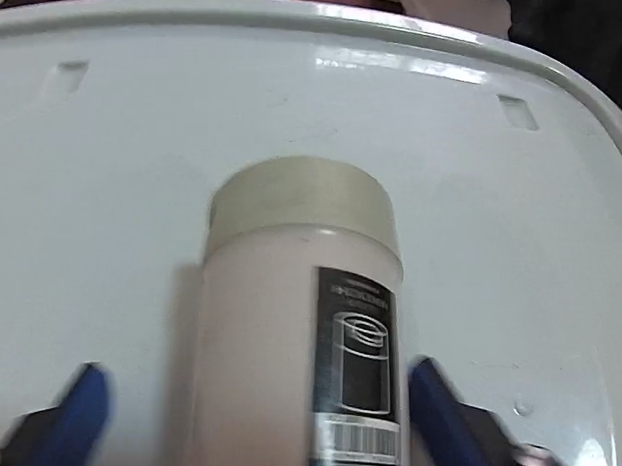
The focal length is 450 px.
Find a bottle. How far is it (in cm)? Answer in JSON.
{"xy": [300, 394], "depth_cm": 7.8}
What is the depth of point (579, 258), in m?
0.142
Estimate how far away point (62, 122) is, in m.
0.163
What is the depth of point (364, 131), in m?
0.170
